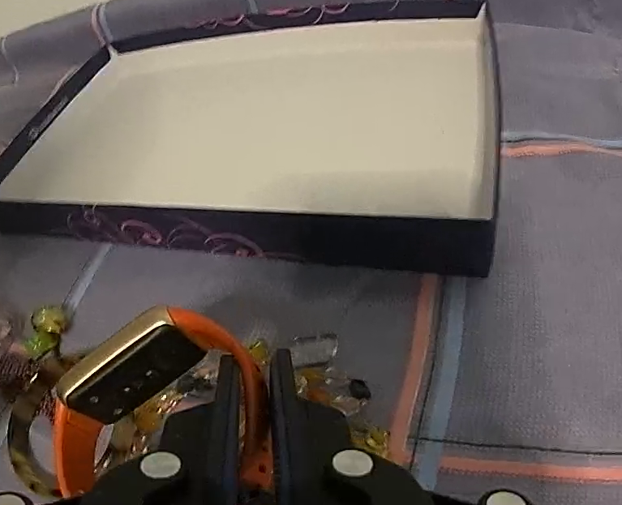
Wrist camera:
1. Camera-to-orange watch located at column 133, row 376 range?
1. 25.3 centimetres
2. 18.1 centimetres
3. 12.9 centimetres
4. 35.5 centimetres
3
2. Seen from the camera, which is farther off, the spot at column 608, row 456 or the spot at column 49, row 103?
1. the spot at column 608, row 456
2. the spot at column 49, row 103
2
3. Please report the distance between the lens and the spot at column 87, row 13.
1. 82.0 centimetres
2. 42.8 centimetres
2
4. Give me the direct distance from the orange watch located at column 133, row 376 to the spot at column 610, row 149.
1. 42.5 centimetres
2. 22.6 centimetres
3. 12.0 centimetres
2
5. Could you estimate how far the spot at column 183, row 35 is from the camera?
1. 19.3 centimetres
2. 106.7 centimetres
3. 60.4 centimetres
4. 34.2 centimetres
4
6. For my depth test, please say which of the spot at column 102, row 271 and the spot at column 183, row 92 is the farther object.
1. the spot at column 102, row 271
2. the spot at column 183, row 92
2
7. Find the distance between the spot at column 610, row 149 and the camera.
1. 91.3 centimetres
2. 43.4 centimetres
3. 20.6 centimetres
3
